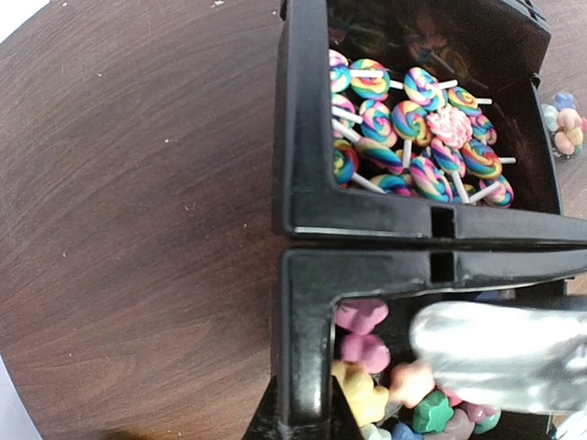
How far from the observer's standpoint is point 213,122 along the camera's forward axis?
21.5 cm

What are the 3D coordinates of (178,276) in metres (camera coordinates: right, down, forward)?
(-0.088, 0.034, 0.207)

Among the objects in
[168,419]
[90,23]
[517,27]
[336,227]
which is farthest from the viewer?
[90,23]

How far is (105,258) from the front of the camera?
0.21 m

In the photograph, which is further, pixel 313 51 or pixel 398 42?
pixel 398 42

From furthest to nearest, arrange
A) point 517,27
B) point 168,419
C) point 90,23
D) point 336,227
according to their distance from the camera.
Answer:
point 90,23, point 168,419, point 517,27, point 336,227

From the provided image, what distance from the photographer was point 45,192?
0.21 m

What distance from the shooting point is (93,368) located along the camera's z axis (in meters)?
0.20

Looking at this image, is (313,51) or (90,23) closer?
(313,51)

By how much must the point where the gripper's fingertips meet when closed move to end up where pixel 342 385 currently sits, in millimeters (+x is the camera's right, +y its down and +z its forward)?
(16, 12, 23)

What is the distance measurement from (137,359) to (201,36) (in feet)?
0.89

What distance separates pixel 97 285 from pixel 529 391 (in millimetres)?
285

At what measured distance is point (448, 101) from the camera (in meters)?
0.16

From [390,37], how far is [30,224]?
0.32 metres

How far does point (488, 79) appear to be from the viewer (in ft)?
0.50

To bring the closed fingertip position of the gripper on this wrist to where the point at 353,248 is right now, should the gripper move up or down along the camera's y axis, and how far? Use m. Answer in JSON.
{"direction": "up", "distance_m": 0.049}

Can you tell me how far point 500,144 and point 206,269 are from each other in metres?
0.21

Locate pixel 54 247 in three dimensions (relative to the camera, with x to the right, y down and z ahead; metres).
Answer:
(-0.211, 0.015, 0.206)

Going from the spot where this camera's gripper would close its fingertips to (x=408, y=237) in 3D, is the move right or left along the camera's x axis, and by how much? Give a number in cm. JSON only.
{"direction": "right", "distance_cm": 2.0}

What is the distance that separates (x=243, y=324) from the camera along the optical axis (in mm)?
206

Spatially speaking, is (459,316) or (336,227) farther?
(459,316)

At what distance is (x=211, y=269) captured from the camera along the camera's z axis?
0.21 meters

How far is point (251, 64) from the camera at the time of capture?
0.22 meters

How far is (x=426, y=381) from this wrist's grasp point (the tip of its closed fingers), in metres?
0.07

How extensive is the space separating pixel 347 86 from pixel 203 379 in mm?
214

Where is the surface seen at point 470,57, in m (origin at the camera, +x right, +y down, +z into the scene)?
(0.097, -0.098, 0.139)
